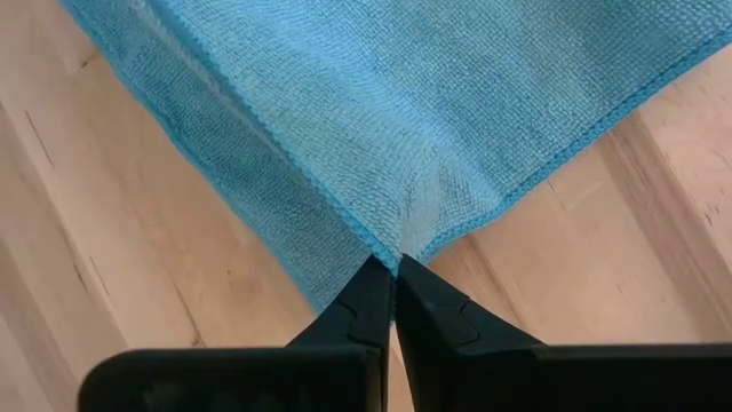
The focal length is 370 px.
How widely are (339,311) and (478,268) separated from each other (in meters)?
0.102

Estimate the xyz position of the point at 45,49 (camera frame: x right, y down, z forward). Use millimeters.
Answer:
(-169, -81, 194)

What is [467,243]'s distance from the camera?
157 mm

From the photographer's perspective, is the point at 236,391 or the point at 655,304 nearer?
the point at 236,391

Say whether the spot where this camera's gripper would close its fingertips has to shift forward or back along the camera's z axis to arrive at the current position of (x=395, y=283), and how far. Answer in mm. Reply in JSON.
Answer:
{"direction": "back", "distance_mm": 20}

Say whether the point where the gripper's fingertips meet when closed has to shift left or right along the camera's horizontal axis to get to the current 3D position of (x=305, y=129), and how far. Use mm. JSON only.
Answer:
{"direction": "left", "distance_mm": 32}

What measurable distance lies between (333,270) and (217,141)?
7.6 centimetres

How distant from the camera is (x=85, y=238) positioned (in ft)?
0.653

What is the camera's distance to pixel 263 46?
0.138 meters

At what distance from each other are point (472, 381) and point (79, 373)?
24.7 centimetres

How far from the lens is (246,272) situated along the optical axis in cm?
18.0

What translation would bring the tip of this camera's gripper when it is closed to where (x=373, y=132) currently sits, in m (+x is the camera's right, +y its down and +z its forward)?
(-0.008, -0.045, 0.026)

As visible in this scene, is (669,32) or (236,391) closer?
(236,391)

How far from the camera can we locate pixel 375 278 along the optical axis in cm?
8.6

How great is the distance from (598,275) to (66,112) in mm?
266

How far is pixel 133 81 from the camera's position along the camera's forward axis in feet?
0.550

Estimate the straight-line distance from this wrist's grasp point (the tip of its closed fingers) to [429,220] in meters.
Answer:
0.033

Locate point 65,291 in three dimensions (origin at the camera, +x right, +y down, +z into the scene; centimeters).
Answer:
(-16.7, 4.8, 20.5)

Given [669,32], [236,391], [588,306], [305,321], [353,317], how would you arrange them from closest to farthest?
[236,391] < [353,317] < [669,32] < [588,306] < [305,321]

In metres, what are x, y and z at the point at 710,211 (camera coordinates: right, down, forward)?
(0.128, 0.002, 0.137)

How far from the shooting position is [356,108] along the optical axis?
0.454ft

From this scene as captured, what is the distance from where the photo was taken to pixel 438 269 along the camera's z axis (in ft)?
0.526

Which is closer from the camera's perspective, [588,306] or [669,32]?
[669,32]

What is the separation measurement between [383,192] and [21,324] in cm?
23.7

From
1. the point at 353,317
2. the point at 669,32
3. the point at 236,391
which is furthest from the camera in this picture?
the point at 669,32

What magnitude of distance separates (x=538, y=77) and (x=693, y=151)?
0.207ft

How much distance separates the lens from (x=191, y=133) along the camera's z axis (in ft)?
0.542
